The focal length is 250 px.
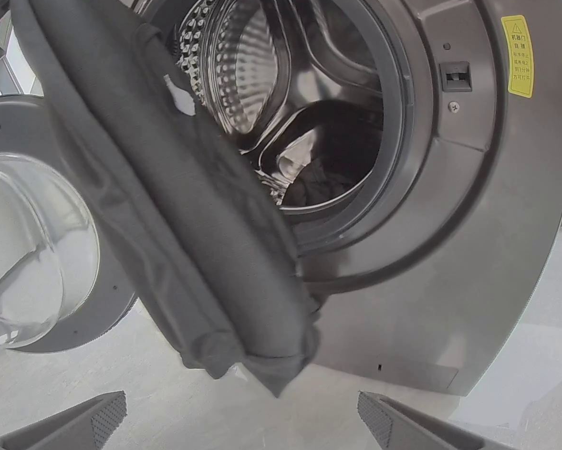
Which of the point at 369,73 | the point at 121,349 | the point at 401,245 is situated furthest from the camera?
the point at 121,349

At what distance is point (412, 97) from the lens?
17.1cm

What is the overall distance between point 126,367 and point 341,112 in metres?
0.820

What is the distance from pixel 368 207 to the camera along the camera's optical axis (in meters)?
0.237

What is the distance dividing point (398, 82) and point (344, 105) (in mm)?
311

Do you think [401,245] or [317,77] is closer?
[401,245]

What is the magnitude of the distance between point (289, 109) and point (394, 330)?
43.8 cm

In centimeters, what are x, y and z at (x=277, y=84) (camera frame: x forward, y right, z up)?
(47.3, 0.1, 27.9)

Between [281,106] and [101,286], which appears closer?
[101,286]

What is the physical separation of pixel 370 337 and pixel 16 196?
1.780 feet

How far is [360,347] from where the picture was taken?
13.90 inches

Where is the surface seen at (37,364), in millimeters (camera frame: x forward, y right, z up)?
(591, -973, -530)

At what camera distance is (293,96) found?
47.3cm

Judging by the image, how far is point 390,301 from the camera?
0.283 meters

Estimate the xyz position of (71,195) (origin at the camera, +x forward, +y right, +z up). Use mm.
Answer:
(279, -293, 55)

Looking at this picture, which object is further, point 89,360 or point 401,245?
point 89,360

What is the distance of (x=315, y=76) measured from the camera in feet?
1.420

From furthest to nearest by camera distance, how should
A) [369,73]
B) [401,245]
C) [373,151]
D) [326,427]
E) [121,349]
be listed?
1. [121,349]
2. [373,151]
3. [369,73]
4. [326,427]
5. [401,245]

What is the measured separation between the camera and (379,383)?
375 mm

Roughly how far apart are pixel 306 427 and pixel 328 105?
0.582 metres

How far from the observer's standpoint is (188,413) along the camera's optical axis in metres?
0.399

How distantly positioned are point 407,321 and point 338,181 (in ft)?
0.744

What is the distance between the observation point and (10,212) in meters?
0.215
